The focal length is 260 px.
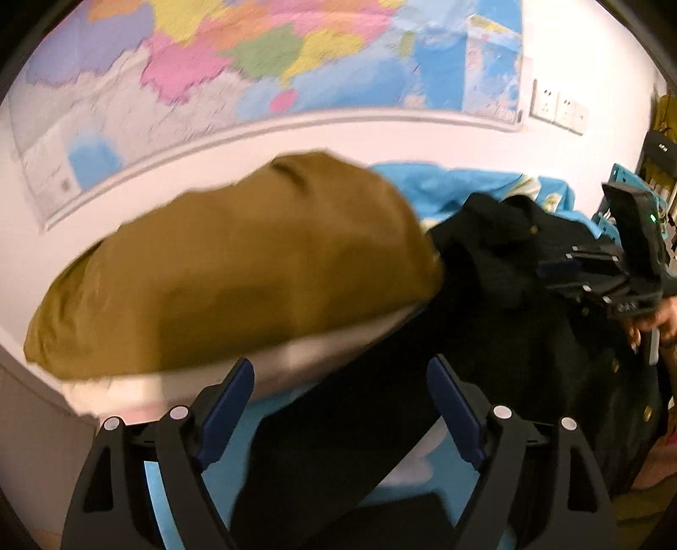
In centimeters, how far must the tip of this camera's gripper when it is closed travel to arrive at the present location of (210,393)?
6.7

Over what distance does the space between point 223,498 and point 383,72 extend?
0.517 m

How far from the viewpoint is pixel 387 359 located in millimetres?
193

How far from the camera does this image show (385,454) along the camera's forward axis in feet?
0.503

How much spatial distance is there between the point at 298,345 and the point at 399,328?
82mm

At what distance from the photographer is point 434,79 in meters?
0.278

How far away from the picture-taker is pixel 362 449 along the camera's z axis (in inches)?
6.14

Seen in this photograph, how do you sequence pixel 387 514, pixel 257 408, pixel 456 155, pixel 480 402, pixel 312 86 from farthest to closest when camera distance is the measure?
pixel 456 155 → pixel 312 86 → pixel 257 408 → pixel 387 514 → pixel 480 402

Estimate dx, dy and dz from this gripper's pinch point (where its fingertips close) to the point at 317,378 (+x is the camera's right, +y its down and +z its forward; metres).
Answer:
(-0.016, 0.034, 0.073)

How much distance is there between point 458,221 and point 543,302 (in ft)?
0.537

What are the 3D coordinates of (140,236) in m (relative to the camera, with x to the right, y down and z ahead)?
(-0.211, -0.061, 0.215)

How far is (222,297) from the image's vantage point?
180mm

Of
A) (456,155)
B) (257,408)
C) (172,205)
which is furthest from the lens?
(456,155)

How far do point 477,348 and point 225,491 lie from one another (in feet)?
0.809

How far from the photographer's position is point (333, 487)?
140mm

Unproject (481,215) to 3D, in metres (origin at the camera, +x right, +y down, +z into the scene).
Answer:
(0.209, -0.114, 0.326)

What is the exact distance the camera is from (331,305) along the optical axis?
0.632 feet

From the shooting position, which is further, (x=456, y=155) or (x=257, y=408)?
(x=456, y=155)

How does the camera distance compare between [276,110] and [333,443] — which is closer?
[333,443]

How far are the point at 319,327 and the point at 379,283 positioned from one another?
0.058m

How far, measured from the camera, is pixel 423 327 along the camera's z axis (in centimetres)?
20.9

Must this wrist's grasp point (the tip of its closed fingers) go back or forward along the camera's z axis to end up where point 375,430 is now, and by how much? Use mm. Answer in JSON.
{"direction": "forward", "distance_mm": 33}

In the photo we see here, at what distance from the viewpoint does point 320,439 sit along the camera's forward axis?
161mm

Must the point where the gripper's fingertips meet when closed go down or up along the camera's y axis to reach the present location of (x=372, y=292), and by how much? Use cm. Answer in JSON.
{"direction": "up", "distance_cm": 3.6}

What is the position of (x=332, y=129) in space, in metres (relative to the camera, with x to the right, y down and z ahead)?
(-0.007, -0.243, 0.332)

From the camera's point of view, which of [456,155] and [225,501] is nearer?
[225,501]

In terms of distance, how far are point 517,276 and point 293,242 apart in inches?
9.78
